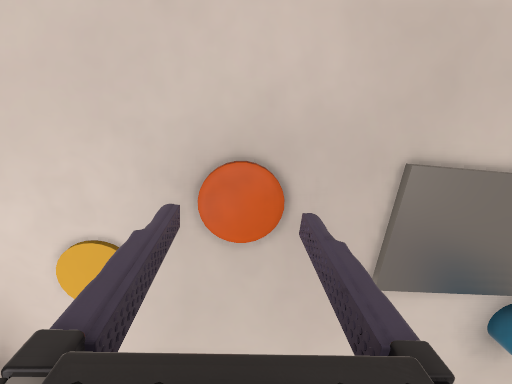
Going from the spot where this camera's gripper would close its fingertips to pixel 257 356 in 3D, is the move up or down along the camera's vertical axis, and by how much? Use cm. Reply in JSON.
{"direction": "down", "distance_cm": 1.8}

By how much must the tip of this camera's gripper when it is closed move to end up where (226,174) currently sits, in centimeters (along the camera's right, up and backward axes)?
(-1.3, 3.2, -2.0)

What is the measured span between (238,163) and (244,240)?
0.215 feet

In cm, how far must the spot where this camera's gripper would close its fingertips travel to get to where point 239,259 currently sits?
6.9

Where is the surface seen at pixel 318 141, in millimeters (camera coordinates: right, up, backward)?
(48, 39, -191)

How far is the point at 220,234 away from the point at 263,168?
6.5 cm

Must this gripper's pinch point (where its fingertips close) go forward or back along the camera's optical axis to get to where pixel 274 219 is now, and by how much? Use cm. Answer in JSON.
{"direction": "forward", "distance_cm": 3.5}

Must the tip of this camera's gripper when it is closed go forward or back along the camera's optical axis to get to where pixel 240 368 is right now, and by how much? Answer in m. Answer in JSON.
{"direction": "back", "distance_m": 0.114}

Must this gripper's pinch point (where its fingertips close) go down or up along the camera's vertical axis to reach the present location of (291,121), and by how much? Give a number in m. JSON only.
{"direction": "up", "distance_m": 0.072}

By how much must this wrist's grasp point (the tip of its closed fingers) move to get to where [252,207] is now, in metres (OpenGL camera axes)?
(0.007, 0.007, -0.030)

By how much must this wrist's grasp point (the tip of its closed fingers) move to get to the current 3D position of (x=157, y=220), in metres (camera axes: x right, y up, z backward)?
(-0.044, 0.003, 0.032)

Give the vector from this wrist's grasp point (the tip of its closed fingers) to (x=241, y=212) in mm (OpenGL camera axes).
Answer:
(-2, 2, -31)

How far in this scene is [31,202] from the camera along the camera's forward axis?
0.193 meters

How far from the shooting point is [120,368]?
5.0 centimetres

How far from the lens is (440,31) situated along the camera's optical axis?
17.2 cm

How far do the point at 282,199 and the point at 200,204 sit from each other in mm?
65

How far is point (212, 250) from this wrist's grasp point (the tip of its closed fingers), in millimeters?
66

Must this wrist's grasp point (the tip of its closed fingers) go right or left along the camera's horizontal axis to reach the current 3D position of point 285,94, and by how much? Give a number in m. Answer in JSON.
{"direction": "right", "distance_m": 0.031}

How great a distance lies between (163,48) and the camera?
165 millimetres

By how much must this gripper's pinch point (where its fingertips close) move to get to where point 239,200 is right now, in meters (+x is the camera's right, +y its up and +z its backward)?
(-0.003, 0.012, -0.028)
